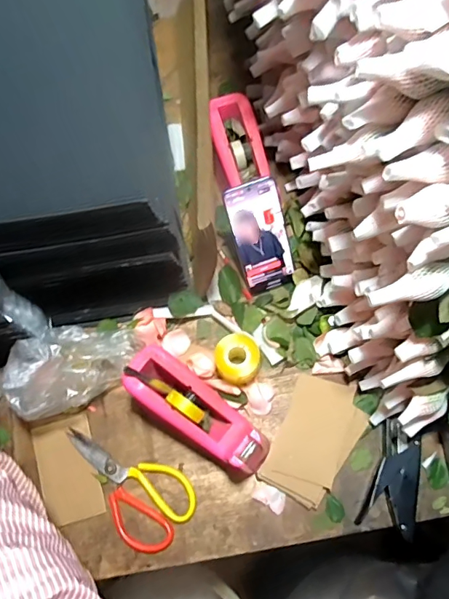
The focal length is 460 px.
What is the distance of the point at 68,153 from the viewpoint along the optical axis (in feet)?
2.022

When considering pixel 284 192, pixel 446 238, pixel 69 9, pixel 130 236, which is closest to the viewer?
pixel 446 238

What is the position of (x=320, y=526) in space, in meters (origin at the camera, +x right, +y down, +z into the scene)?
(0.127, 0.300, 0.564)

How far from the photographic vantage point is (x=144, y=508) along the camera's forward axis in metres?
0.580

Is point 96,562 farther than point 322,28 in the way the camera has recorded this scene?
Yes

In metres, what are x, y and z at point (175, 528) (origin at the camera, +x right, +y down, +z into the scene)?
(-0.065, 0.302, 0.569)

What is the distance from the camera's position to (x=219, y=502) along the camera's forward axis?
583 mm

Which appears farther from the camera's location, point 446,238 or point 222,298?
point 222,298

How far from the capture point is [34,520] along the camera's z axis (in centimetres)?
40.3

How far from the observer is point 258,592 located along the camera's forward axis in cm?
89.6

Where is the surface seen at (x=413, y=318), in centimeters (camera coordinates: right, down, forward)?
(19.2, 2.1, 45.7)

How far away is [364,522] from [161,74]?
791 mm

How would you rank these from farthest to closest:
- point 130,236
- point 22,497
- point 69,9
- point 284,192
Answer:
1. point 284,192
2. point 69,9
3. point 130,236
4. point 22,497

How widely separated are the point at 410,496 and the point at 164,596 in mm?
888

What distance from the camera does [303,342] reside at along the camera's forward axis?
0.650 m

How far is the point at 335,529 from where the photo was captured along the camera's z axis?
1.837 feet

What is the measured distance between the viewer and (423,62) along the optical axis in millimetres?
325

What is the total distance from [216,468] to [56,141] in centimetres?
46.9

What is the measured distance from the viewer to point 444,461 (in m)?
0.588

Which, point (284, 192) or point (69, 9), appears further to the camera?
point (284, 192)

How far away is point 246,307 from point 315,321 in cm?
10.2

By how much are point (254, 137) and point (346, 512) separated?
1.768 ft

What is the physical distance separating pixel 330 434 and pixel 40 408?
378 millimetres
